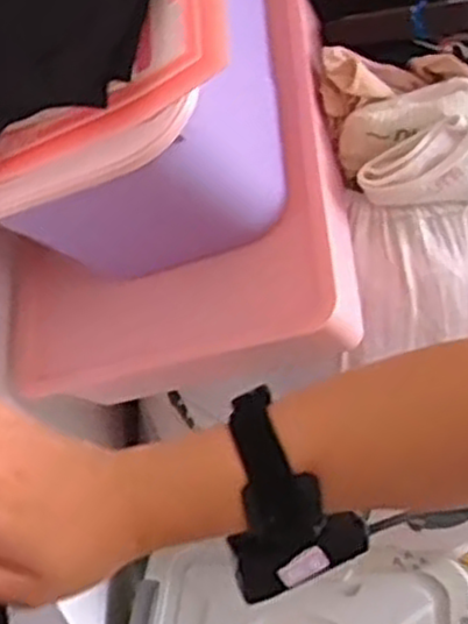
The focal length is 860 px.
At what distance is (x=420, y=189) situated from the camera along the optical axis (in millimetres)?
556

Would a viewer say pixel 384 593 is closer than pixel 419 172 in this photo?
No

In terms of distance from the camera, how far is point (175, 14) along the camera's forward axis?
420 millimetres

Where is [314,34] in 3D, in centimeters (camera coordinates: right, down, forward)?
(5.7, -19.6, 59.7)

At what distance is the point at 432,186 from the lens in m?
0.56

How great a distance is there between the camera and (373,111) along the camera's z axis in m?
0.55

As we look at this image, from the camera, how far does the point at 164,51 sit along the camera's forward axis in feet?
1.36

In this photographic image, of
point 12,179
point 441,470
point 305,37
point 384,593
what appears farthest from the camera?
point 384,593

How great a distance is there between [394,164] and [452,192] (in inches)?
1.95

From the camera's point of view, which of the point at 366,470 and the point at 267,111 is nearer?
the point at 366,470

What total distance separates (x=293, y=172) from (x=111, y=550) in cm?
24.1

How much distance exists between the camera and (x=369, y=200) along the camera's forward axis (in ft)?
1.88

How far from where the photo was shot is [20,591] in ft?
1.28

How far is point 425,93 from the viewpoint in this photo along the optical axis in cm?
56.7

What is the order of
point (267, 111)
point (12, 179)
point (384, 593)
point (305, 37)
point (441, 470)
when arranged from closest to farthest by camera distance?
point (441, 470) < point (12, 179) < point (267, 111) < point (305, 37) < point (384, 593)

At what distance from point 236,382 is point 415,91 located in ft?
0.74

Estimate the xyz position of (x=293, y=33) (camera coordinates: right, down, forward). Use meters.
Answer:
(0.040, -0.187, 0.570)

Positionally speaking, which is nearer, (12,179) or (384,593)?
(12,179)

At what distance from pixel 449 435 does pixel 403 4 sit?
364 mm

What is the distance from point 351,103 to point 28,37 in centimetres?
22.9

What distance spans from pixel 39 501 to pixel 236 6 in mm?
332

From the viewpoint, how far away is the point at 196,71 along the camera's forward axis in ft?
1.30

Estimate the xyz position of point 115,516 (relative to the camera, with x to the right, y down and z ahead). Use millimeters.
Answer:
(-54, 93, 404)
